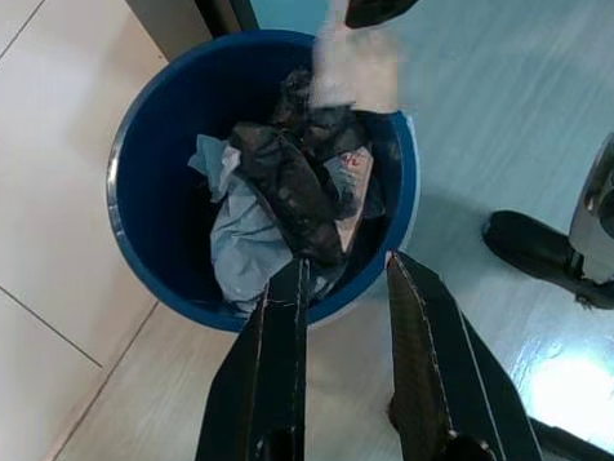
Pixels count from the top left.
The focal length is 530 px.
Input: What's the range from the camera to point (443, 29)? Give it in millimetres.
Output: ~793 millimetres
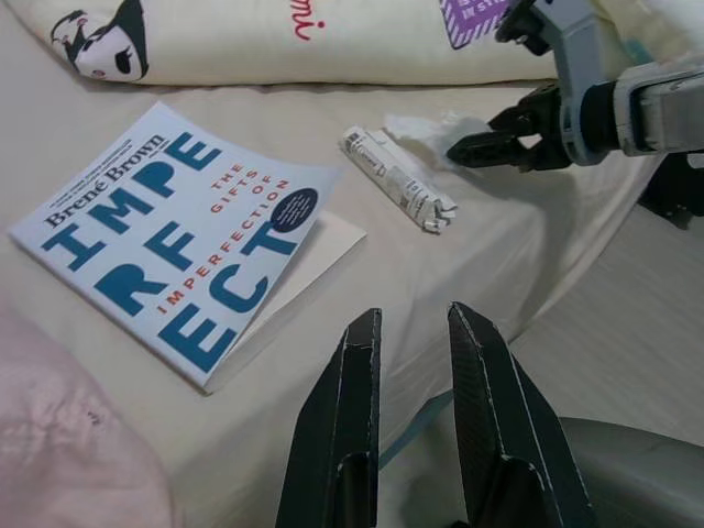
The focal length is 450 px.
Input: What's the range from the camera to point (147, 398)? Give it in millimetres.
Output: ~219 millimetres
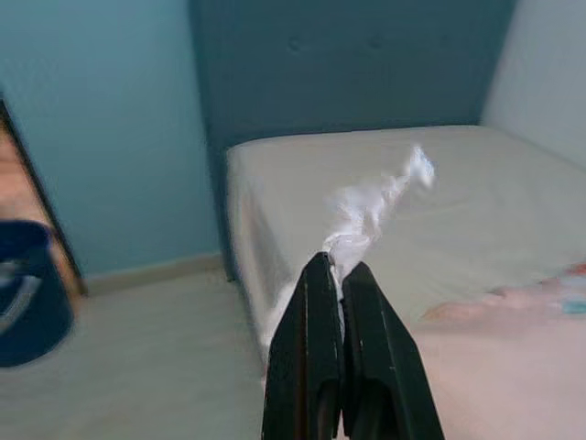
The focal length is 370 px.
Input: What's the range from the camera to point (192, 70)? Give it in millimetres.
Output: ~909 millimetres
